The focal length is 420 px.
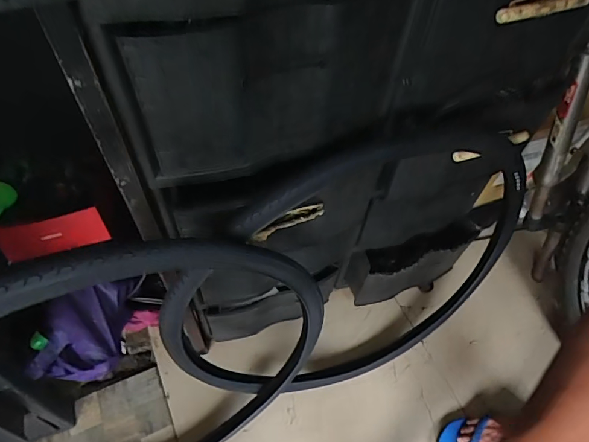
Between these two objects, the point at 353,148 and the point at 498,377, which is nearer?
the point at 353,148

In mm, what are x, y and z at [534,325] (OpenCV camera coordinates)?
(606, 263, 1065)

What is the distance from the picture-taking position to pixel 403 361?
996mm

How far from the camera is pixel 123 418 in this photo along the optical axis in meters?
0.914

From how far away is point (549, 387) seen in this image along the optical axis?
0.337 metres

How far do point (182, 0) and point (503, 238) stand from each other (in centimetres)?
73.2

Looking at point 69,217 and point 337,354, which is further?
point 337,354

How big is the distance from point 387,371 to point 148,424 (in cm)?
54.5

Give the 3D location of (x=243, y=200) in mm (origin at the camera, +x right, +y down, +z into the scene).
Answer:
(-63, -25, 520)

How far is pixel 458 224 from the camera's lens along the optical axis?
1.023 m

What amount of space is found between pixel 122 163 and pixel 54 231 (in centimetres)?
44.3

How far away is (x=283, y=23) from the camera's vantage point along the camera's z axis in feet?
1.278

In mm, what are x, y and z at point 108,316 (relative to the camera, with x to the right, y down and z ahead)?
(-358, 183, 815)

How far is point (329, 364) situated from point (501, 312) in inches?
18.17

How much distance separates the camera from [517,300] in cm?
108.0

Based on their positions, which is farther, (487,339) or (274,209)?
(487,339)

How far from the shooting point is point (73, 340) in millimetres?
777

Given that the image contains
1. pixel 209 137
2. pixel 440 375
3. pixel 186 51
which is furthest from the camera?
pixel 440 375

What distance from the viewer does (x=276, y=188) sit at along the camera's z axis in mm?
522

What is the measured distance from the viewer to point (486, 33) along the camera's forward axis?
0.542m

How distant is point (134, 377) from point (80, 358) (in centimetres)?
22.7

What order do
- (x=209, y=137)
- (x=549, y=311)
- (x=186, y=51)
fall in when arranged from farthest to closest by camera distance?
(x=549, y=311) → (x=209, y=137) → (x=186, y=51)

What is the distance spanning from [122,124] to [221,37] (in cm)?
13.5
